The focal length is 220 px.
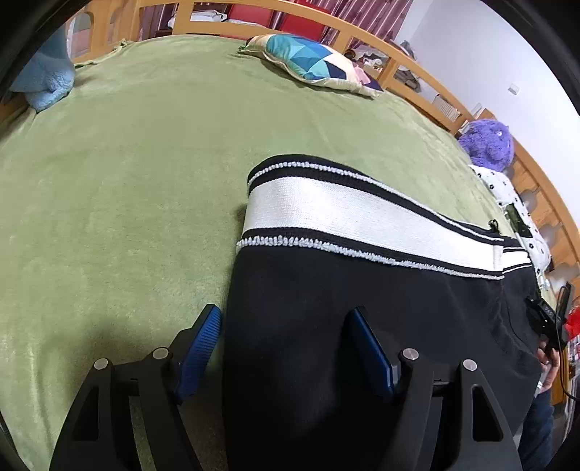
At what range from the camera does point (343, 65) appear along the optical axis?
0.393 m

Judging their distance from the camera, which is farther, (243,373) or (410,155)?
(410,155)

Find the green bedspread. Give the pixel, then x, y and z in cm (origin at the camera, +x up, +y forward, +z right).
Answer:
[137,173], at (6.0, 13.4, -11.2)

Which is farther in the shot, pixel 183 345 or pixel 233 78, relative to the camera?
pixel 233 78

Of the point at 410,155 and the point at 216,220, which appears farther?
the point at 410,155

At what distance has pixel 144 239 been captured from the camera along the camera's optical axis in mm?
110

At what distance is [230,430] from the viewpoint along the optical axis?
7.4 centimetres

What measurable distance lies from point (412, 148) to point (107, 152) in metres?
0.521

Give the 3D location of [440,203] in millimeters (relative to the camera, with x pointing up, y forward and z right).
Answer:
(78, 286, 244)

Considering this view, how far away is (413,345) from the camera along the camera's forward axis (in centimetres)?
12.3

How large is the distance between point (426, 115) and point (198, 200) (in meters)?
1.358

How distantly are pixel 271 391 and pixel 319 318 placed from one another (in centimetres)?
4.4

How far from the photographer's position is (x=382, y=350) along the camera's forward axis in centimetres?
7.4

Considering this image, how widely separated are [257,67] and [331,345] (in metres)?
0.569

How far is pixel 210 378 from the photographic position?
0.090 meters

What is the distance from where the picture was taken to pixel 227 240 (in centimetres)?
12.9

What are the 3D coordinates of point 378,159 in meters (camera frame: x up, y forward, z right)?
(0.128, 0.272, 0.127)

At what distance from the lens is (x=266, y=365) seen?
94 millimetres
